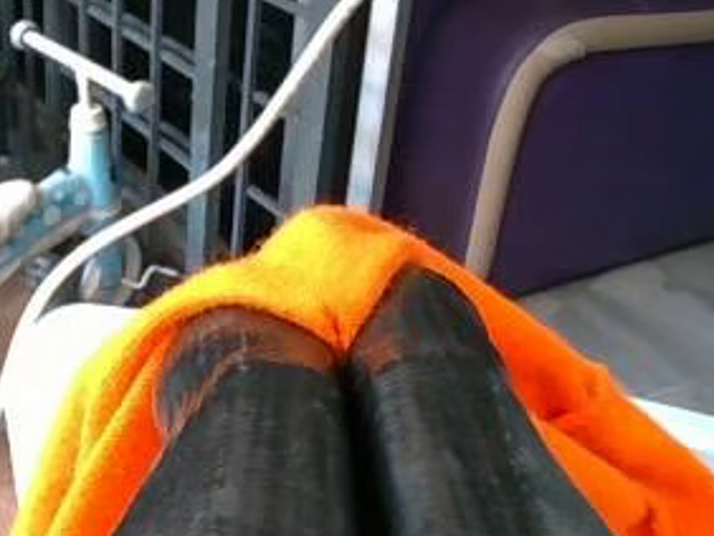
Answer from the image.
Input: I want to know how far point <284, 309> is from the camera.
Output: It's 3.5 inches away.
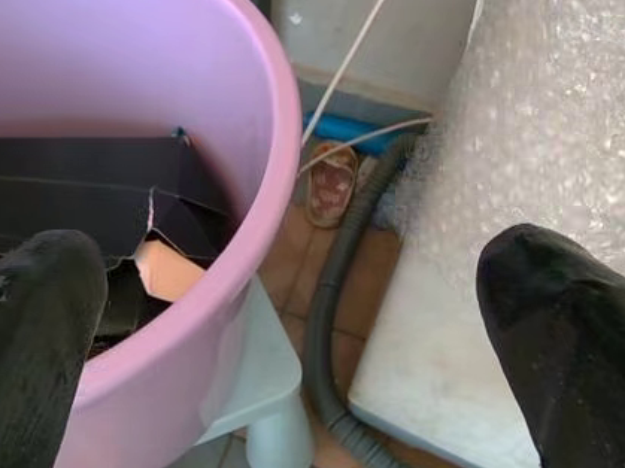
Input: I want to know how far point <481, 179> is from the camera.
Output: It's 11.7 inches away.
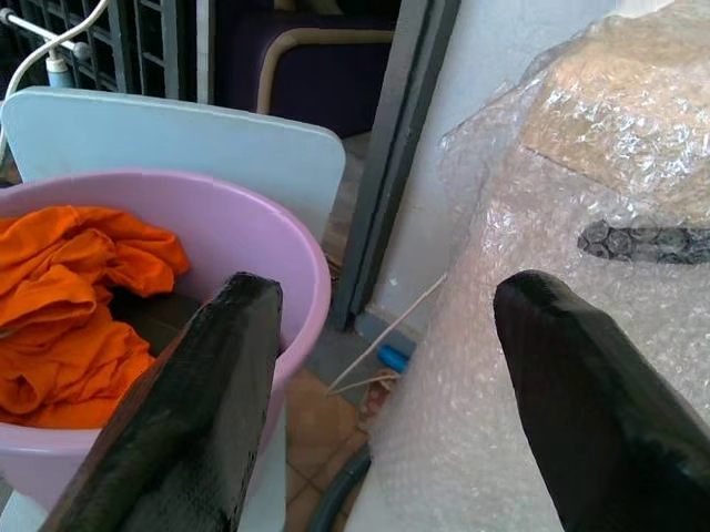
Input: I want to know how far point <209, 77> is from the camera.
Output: It's 51.7 inches away.
